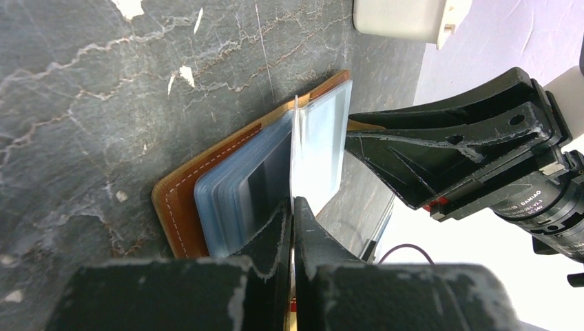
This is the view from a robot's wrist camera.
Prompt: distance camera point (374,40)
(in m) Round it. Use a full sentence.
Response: From the viewpoint of this photo, point (374,40) is 0.26 m away.

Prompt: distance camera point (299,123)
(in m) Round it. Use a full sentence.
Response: From the viewpoint of this photo, point (299,123) is 0.16 m away.

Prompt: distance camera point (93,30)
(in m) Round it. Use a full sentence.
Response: From the viewpoint of this photo, point (93,30) is 0.07 m away.

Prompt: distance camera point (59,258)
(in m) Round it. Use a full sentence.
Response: From the viewpoint of this photo, point (59,258) is 0.08 m away.

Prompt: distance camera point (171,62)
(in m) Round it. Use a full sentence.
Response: From the viewpoint of this photo, point (171,62) is 0.09 m away.

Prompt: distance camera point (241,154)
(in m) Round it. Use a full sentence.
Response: From the viewpoint of this photo, point (241,154) is 0.12 m away.

